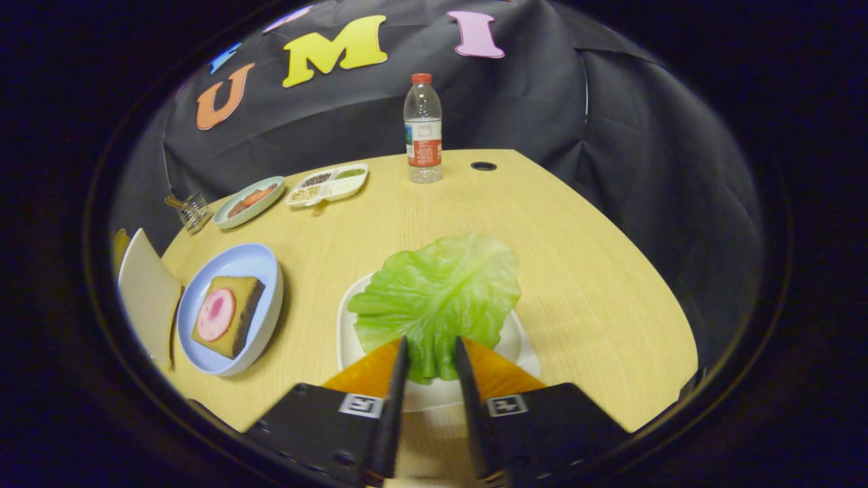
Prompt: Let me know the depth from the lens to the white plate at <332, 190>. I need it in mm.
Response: 358 millimetres.

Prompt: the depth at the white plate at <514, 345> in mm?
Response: 141 millimetres.

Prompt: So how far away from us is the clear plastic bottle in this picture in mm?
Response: 275 millimetres.

